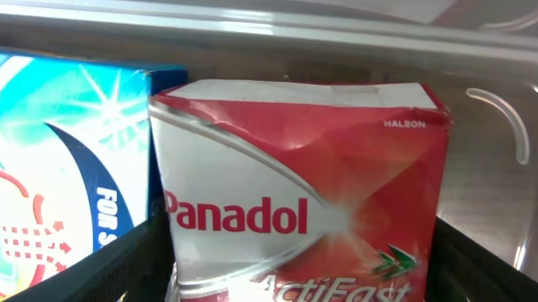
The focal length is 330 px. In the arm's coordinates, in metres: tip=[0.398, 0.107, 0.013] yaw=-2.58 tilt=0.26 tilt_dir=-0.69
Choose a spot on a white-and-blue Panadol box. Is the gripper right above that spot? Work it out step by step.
White-and-blue Panadol box: at (69, 188)
Going straight down, the gripper lands at: (294, 239)
Offset right in the image ≈ -0.066 m
Offset up in the image ≈ 0.014 m
Image right, in the arm's axes = (cos(yaw), sin(yaw)) = (cos(-2.58), sin(-2.58)) = (-0.846, -0.533)
Image up, in the arm's axes = (-sin(yaw), cos(yaw)) = (0.533, -0.846)
Move = offset right * image right + offset up * image up = -0.066 * (-0.846, -0.533) + 0.014 * (0.533, -0.846) = (0.063, 0.023) m
Target = tip + move = (0.398, 0.107) + (0.063, 0.023) = (0.461, 0.130) m
Length of the move = sqrt(0.063^2 + 0.023^2) = 0.067 m
Lined up (within 0.02 m)? 0.067 >= 0.02, so no
